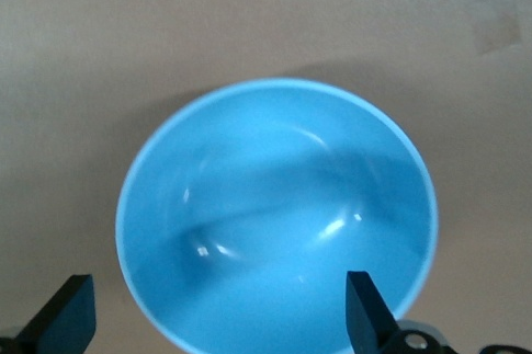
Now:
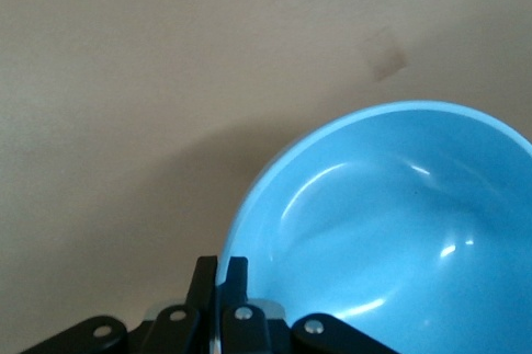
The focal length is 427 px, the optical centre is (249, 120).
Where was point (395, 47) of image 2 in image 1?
[519, 16]
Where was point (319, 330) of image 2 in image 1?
on the gripper
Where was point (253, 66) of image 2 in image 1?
[339, 3]
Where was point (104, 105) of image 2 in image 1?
[147, 15]
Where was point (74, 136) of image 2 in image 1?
[102, 45]
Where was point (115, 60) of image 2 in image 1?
out of view
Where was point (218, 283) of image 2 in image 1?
on the gripper
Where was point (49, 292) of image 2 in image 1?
[39, 227]
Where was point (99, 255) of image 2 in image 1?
[104, 197]
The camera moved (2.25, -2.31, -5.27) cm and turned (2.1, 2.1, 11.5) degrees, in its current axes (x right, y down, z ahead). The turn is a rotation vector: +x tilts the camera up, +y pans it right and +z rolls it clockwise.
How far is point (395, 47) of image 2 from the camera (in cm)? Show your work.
Match in image 1: (519, 16)
Lens distortion: small
With the camera's turn undone = (519, 16) rotated by (-2.1, -2.1, -11.5) degrees = (472, -14)
Shift in x = 472 - 395 = 77 px
Pixels from centre = 472 - 249 = 223 px
Depth = (focal length × move right - pixels from centre × move ahead) / shift = (427 × 2.25 - 223 × (-5.27)) / 77 = (960.75 - (-1175.21)) / 77 = 2135.96 / 77 = 27.7 cm
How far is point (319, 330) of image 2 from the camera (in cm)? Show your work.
Match in image 1: it moves with the camera, so can't triangulate
Depth by eye ≈ 10.7 cm
